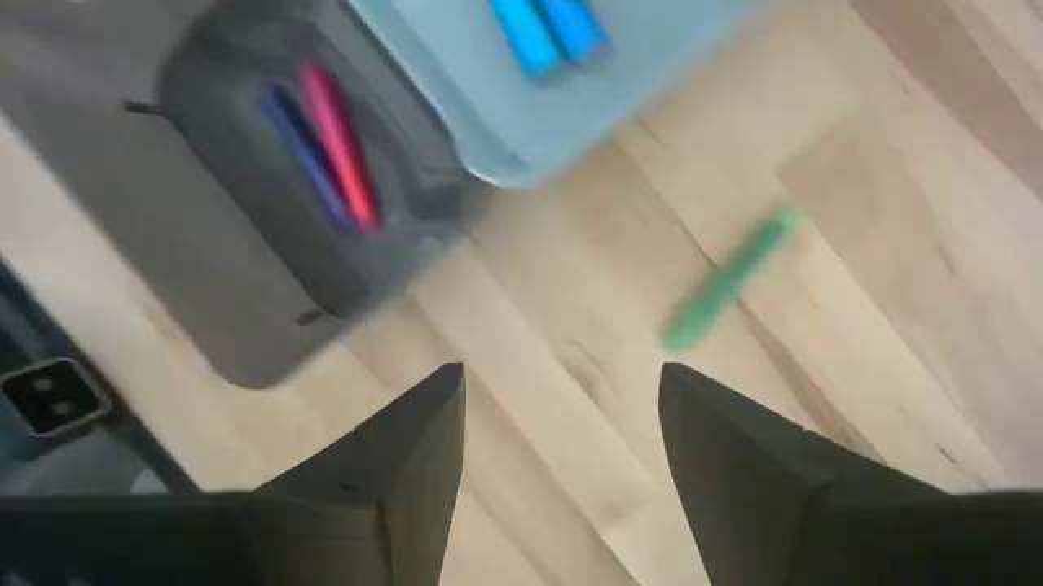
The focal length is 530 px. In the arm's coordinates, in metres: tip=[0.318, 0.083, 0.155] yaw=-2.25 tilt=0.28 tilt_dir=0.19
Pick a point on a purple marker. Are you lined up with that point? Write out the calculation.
Purple marker: at (307, 155)
Where the gripper would land: (608, 275)
Offset right in the picture ≈ -0.155 m
Offset up in the picture ≈ 0.060 m
Picture right, in the arm's axes = (cos(yaw), sin(yaw)) = (cos(-2.25), sin(-2.25)) = (-0.628, -0.778)
Picture up, in the arm's axes = (-sin(yaw), cos(yaw)) = (0.778, -0.628)
Move = offset right × picture right + offset up × picture up = -0.155 × (-0.628, -0.778) + 0.060 × (0.778, -0.628) = (0.144, 0.083) m
Goal = tip + move = (0.318, 0.083) + (0.144, 0.083) = (0.462, 0.166) m
Distance to move = √(0.144² + 0.083²) = 0.166 m
Lined up (within 0.02 m)? 0.166 ≥ 0.02, so no
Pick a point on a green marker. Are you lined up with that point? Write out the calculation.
Green marker: at (729, 279)
Where the gripper would land: (608, 275)
Offset right in the picture ≈ 0.058 m
Offset up in the picture ≈ 0.000 m
Picture right, in the arm's axes = (cos(yaw), sin(yaw)) = (cos(-2.25), sin(-2.25)) = (-0.628, -0.778)
Picture up, in the arm's axes = (-sin(yaw), cos(yaw)) = (0.778, -0.628)
Move = offset right × picture right + offset up × picture up = 0.058 × (-0.628, -0.778) + 0.000 × (0.778, -0.628) = (-0.036, -0.045) m
Goal = tip + move = (0.318, 0.083) + (-0.036, -0.045) = (0.282, 0.038) m
Distance to move = √((-0.036)² + (-0.045)²) = 0.058 m
Lined up (within 0.02 m)? 0.058 ≥ 0.02, so no
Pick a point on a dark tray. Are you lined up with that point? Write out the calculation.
Dark tray: at (245, 279)
Where the gripper would land: (608, 275)
Offset right in the picture ≈ -0.180 m
Offset up in the picture ≈ -0.003 m
Picture right, in the arm's axes = (cos(yaw), sin(yaw)) = (cos(-2.25), sin(-2.25)) = (-0.628, -0.778)
Picture up, in the arm's axes = (-sin(yaw), cos(yaw)) = (0.778, -0.628)
Move = offset right × picture right + offset up × picture up = -0.180 × (-0.628, -0.778) + (-0.003) × (0.778, -0.628) = (0.111, 0.142) m
Goal = tip + move = (0.318, 0.083) + (0.111, 0.142) = (0.429, 0.225) m
Distance to move = √(0.111² + 0.142²) = 0.180 m
Lined up (within 0.02 m)? 0.180 ≥ 0.02, so no
